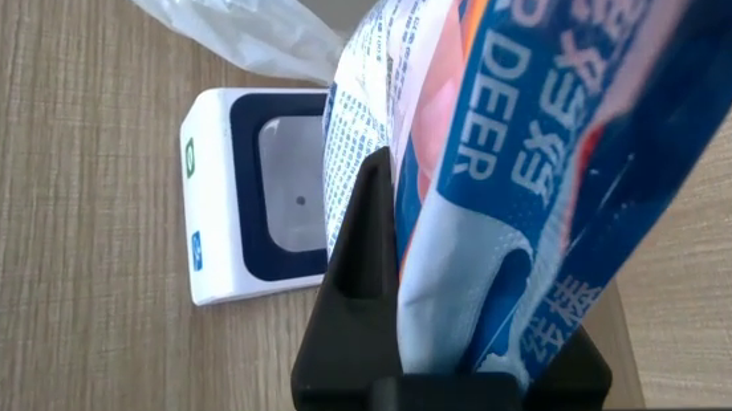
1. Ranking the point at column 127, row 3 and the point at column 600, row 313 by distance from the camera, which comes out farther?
the point at column 600, row 313
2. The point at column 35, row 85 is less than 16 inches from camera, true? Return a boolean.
true
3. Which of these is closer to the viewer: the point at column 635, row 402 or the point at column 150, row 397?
the point at column 150, row 397
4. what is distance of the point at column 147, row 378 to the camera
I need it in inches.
7.3 inches
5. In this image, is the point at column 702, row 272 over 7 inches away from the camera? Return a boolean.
true
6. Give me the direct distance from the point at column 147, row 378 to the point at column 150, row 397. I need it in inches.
0.3 inches
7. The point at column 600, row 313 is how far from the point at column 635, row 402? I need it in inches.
2.6 inches
